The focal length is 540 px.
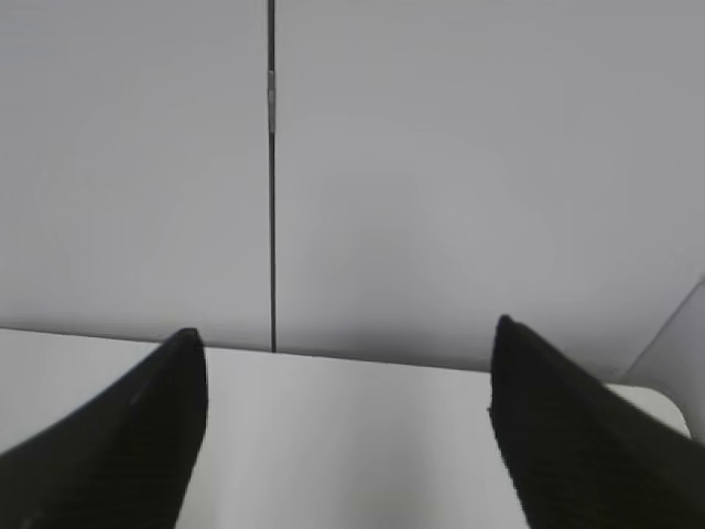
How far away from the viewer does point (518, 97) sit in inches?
12.69

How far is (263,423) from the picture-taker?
45.3 centimetres

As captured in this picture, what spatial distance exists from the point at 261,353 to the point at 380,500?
0.166m

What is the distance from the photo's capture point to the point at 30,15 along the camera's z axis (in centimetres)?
29.3

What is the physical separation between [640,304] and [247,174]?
0.355 m

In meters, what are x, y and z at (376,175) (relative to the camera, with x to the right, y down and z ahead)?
(0.014, -0.047, 0.368)

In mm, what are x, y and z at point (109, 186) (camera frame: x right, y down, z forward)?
(-172, -40, 382)

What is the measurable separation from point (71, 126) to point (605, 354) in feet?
1.643

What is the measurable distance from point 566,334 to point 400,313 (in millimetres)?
160

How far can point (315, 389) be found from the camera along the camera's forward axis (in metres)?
0.479

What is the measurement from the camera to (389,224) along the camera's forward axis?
0.403 metres

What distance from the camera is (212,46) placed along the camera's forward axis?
302mm

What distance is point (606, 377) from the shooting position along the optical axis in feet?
1.852

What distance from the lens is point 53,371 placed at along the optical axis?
0.470 metres

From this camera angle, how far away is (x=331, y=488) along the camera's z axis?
0.421 metres

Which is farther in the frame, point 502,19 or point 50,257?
point 50,257

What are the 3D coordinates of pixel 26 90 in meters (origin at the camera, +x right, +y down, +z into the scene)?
(-0.197, -0.092, 0.327)

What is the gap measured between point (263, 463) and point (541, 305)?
26.8 cm

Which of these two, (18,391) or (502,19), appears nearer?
(502,19)

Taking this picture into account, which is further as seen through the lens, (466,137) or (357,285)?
(357,285)

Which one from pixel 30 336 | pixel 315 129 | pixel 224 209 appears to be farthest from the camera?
pixel 30 336

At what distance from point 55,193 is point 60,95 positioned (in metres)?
0.087

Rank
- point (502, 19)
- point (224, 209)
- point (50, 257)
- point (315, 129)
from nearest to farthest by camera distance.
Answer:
point (502, 19)
point (315, 129)
point (224, 209)
point (50, 257)
